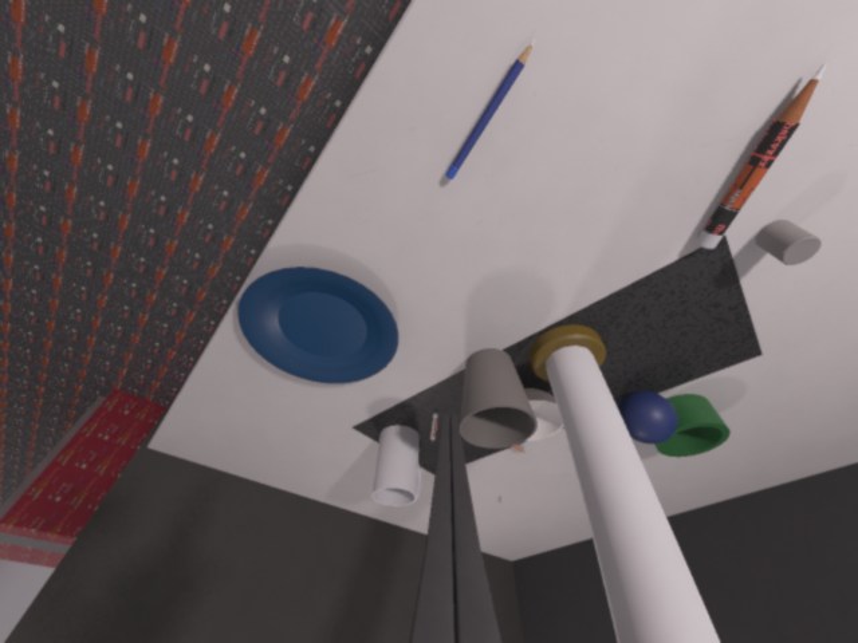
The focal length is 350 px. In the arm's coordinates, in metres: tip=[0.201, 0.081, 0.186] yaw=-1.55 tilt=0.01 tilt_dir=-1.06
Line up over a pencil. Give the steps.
Pencil: pixel (489, 111)
Spot straight below the gripper: (441, 182)
Error right in the image ≈ 0.034 m
Error up in the image ≈ 0.058 m
Image right, in the arm's axes = (cos(yaw), sin(yaw)) = (cos(-1.55), sin(-1.55)) = (0.021, -1.000)
Image up, in the arm's axes = (-sin(yaw), cos(yaw)) = (1.000, 0.021)
Move = error right * image right + error up * image up = 0.034 * (0.021, -1.000) + 0.058 * (1.000, 0.021) = (0.059, -0.033) m
New position = tip + move = (0.201, 0.081) + (0.059, -0.033) = (0.260, 0.048) m
Distance to move = sqrt(0.059^2 + (-0.033)^2) = 0.068 m
Lined up before moving (within 0.02 m)? 0.068 >= 0.02, so no
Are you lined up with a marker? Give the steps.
Marker: pixel (758, 165)
Spot straight below the gripper: (441, 182)
Error right in the image ≈ 0.260 m
Error up in the image ≈ 0.031 m
Image right, in the arm's axes = (cos(yaw), sin(yaw)) = (cos(-1.55), sin(-1.55)) = (0.021, -1.000)
Image up, in the arm's axes = (-sin(yaw), cos(yaw)) = (1.000, 0.021)
Move = error right * image right + error up * image up = 0.260 * (0.021, -1.000) + 0.031 * (1.000, 0.021) = (0.036, -0.259) m
New position = tip + move = (0.201, 0.081) + (0.036, -0.259) = (0.237, -0.178) m
Distance to move = sqrt(0.036^2 + (-0.259)^2) = 0.261 m
Lined up (within 0.02 m)? 0.261 >= 0.02, so no
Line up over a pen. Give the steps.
Pen: pixel (435, 425)
Spot straight below the gripper: (441, 182)
Error right in the image ≈ 0.013 m
Error up in the image ≈ -0.380 m
Image right, in the arm's axes = (cos(yaw), sin(yaw)) = (cos(-1.55), sin(-1.55)) = (0.021, -1.000)
Image up, in the arm's axes = (-sin(yaw), cos(yaw)) = (1.000, 0.021)
Move = error right * image right + error up * image up = 0.013 * (0.021, -1.000) + (-0.380) * (1.000, 0.021) = (-0.380, -0.021) m
New position = tip + move = (0.201, 0.081) + (-0.380, -0.021) = (-0.179, 0.060) m
Distance to move = sqrt((-0.380)^2 + (-0.021)^2) = 0.381 m
Lined up before moving (within 0.02 m)? 0.381 >= 0.02, so no
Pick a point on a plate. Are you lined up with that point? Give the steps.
Plate: pixel (318, 324)
Spot straight below the gripper: (441, 182)
Error right in the image ≈ -0.141 m
Error up in the image ≈ -0.176 m
Image right, in the arm's axes = (cos(yaw), sin(yaw)) = (cos(-1.55), sin(-1.55)) = (0.021, -1.000)
Image up, in the arm's axes = (-sin(yaw), cos(yaw)) = (1.000, 0.021)
Move = error right * image right + error up * image up = -0.141 * (0.021, -1.000) + (-0.176) * (1.000, 0.021) = (-0.179, 0.137) m
New position = tip + move = (0.201, 0.081) + (-0.179, 0.137) = (0.022, 0.218) m
Distance to move = sqrt((-0.179)^2 + 0.137^2) = 0.225 m
Lined up (within 0.02 m)? 0.225 >= 0.02, so no
